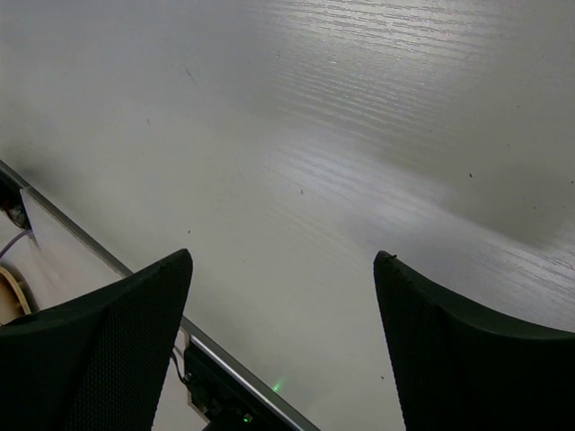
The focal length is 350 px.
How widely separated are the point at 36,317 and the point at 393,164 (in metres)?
0.151

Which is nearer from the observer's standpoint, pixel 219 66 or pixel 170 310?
pixel 170 310

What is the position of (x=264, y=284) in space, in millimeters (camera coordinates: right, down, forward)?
(-23, 54, 267)

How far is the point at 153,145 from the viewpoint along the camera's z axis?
298mm

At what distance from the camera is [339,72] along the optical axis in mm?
176

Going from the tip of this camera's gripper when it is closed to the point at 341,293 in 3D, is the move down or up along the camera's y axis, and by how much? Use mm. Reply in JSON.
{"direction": "down", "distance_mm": 32}

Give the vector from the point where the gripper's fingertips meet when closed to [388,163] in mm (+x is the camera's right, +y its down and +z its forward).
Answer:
(52, -44, 27)

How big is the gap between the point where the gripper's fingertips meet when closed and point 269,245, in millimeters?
102

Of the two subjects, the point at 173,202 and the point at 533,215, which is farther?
the point at 173,202

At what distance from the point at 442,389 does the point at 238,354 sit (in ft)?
0.910

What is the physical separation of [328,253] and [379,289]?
8.1cm

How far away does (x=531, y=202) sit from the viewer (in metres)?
0.144

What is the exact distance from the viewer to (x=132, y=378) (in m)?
0.096

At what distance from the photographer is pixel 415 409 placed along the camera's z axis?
0.098m

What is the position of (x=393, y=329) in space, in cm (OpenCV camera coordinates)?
(3.3, 3.9, 11.8)

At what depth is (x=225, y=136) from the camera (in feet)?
0.790

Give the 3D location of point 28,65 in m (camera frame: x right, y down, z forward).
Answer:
(-0.306, -0.168, 0.399)

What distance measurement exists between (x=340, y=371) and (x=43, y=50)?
426 mm

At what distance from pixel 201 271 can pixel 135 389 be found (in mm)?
223

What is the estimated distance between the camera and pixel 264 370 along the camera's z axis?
30.9 cm

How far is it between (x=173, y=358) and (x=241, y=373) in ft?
0.340

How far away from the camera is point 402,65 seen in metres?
0.157

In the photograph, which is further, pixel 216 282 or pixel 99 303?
pixel 216 282

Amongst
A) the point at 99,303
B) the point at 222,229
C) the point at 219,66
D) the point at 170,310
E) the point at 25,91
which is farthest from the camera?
the point at 25,91

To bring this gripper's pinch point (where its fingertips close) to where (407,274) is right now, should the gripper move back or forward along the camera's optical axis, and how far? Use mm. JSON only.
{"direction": "back", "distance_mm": 35}

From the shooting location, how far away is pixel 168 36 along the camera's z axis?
0.796 feet

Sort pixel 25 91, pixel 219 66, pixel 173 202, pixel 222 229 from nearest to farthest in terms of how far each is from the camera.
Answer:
pixel 219 66, pixel 222 229, pixel 173 202, pixel 25 91
